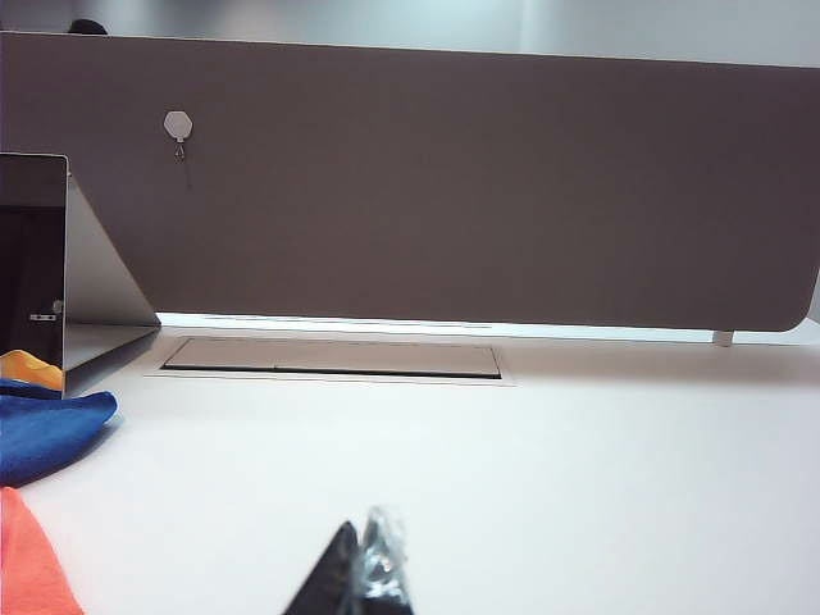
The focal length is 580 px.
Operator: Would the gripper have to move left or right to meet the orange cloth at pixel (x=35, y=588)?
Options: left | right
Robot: left
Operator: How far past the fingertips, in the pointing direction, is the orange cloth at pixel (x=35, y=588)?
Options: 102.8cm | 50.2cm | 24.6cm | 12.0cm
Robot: 12.0cm
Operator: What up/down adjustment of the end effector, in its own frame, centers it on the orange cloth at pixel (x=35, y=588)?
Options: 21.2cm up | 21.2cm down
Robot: 21.2cm down
